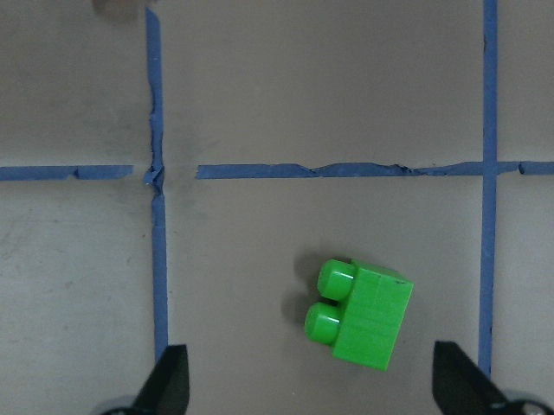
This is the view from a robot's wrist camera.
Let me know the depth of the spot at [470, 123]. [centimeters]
28.8 centimeters
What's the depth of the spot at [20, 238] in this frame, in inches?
11.5 inches
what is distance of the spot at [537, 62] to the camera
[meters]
0.286 meters
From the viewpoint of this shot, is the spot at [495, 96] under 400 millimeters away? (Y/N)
Y
